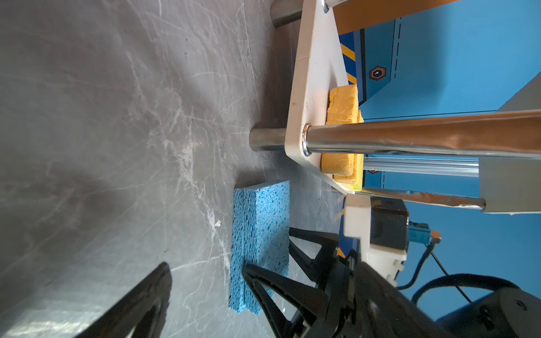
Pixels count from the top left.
1. How far away from the viewer does the light blue sponge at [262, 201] sit? Answer in cm. Reply in plain English.
Somewhere near 19.0 cm.
2. gripper axis vs the light blue sponge: inside 3.8 cm?
Yep
